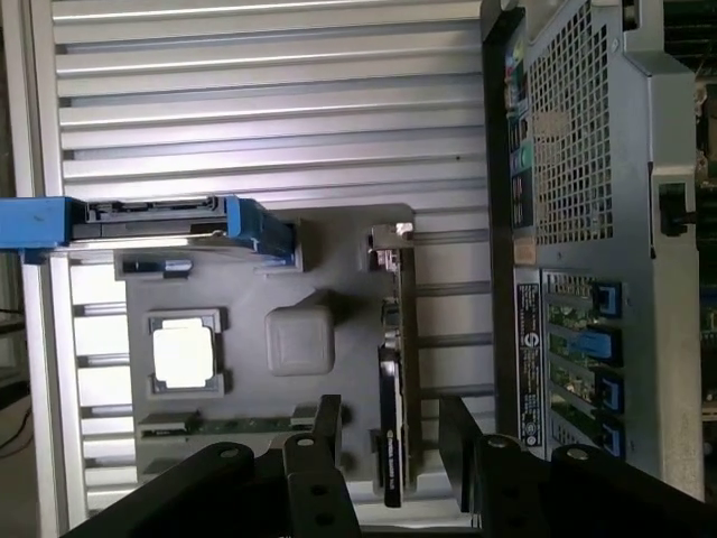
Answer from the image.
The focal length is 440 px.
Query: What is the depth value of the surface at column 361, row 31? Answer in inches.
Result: 13.1 inches
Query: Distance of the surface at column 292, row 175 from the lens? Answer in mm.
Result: 336 millimetres
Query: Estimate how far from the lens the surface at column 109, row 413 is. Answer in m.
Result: 0.340 metres
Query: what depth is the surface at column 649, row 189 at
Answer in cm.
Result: 16.3 centimetres
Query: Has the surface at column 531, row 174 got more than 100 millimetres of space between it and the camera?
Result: yes
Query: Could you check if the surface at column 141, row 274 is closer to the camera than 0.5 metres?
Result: yes
